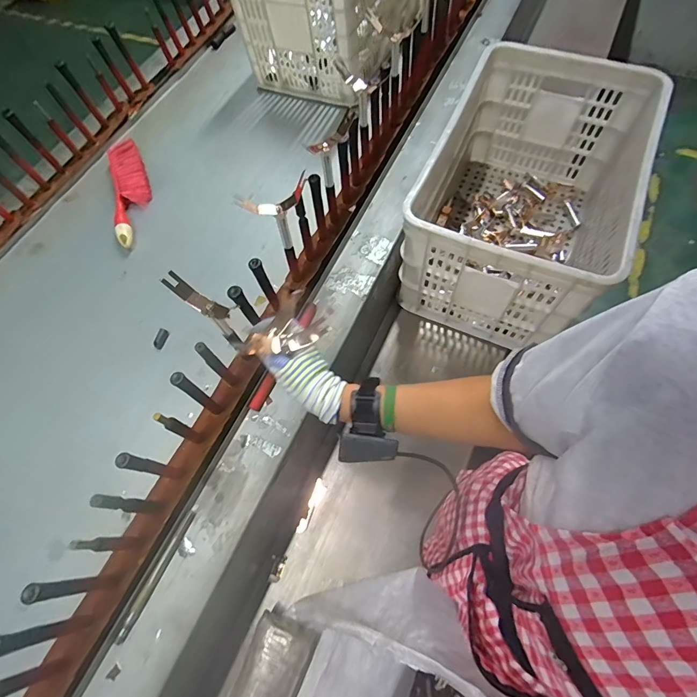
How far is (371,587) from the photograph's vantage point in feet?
2.04

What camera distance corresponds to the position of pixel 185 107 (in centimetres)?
100.2

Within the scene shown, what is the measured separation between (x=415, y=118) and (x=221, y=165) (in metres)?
0.45

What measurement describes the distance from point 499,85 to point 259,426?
0.92m

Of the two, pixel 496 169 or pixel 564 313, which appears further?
pixel 496 169

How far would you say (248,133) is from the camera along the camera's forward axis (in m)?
0.94

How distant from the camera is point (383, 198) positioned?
2.664 feet

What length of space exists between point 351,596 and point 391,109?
94.3 centimetres

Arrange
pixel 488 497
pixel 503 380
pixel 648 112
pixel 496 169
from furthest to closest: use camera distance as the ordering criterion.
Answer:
pixel 496 169, pixel 648 112, pixel 488 497, pixel 503 380

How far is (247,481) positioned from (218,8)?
1.35 meters

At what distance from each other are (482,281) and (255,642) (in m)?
0.70

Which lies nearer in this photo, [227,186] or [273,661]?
[273,661]

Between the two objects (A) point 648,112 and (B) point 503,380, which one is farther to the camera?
(A) point 648,112

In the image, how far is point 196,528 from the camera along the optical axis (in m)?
0.56

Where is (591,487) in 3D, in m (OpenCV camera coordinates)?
(0.142, 0.081, 0.227)

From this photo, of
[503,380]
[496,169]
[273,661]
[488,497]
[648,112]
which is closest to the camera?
[503,380]

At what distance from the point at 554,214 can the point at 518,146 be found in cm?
19.3

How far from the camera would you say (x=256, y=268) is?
0.57 meters

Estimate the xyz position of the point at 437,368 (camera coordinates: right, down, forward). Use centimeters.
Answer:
(18.5, 4.2, 80.3)

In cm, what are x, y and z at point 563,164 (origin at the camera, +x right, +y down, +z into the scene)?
(52.5, -45.0, 94.9)

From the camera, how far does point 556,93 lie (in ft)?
2.75

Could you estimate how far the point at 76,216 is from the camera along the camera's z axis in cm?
86.0

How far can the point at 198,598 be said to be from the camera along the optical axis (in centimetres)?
51.9
